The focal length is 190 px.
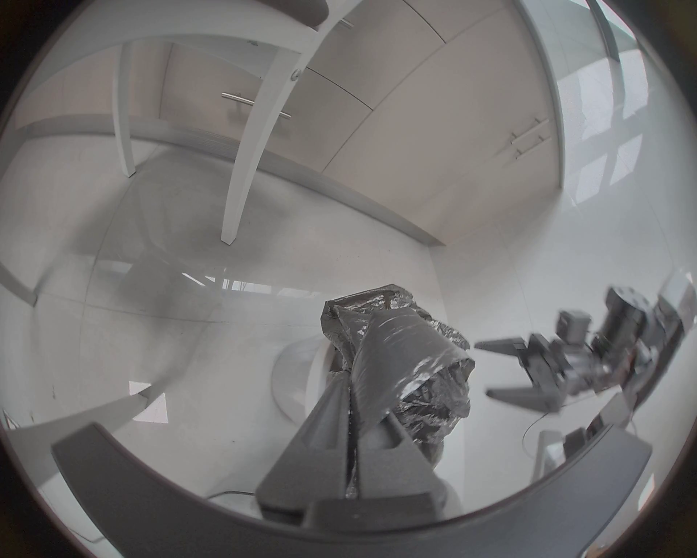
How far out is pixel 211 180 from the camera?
0.390m

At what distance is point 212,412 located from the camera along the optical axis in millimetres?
245

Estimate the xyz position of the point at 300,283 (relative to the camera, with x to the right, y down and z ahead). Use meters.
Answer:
(-0.119, 0.009, 0.464)

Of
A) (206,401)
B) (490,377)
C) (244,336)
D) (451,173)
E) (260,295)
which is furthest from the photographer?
(490,377)

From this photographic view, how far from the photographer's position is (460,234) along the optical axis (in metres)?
0.866

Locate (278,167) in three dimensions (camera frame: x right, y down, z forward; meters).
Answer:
(-0.215, -0.344, 0.505)

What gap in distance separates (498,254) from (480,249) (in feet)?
0.309

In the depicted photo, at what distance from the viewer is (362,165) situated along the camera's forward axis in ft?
1.576

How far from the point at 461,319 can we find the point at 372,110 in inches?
36.92

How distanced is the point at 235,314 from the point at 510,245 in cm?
106.9

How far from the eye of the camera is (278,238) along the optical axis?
467 millimetres

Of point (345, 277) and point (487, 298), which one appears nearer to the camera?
point (345, 277)

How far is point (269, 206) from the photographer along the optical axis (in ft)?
1.583

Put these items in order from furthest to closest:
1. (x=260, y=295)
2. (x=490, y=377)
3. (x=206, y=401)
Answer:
(x=490, y=377), (x=260, y=295), (x=206, y=401)

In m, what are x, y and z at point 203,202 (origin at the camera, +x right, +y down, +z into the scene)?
(-0.347, -0.185, 0.364)

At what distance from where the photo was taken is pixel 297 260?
481mm

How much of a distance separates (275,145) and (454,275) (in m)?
0.960

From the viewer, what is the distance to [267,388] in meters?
0.327

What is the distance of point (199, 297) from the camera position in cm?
30.8

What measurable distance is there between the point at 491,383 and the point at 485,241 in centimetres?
68.5

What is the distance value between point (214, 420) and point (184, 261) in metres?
0.310

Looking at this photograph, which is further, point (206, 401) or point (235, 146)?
point (235, 146)
